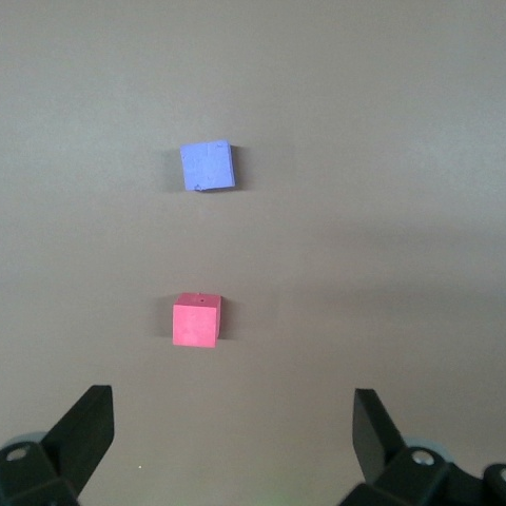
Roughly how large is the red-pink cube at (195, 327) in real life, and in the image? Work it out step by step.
Real size ≈ 7.6 cm
Edges: (194, 346), (197, 294)
Apparent size = √((197 − 194)² + (346 − 294)²) = 52 px
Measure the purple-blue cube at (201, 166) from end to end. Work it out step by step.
Real size ≈ 6.1 cm
Edges: (184, 168), (231, 163)
Apparent size = √((231 − 184)² + (168 − 163)²) = 47 px
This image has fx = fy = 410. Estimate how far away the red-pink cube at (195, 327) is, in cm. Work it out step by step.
Depth = focal length × real size ÷ apparent size = 410 × 7.6 ÷ 52 = 59.9 cm
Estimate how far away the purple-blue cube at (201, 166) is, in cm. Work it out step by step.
Depth = focal length × real size ÷ apparent size = 410 × 6.1 ÷ 47 = 53.2 cm
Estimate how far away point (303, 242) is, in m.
0.602
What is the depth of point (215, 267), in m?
0.608
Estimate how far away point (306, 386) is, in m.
0.641
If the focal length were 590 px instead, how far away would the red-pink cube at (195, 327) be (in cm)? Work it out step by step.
Depth = focal length × real size ÷ apparent size = 590 × 7.6 ÷ 52 = 86.2 cm
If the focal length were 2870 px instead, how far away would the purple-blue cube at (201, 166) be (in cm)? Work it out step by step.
Depth = focal length × real size ÷ apparent size = 2870 × 6.1 ÷ 47 = 372.5 cm
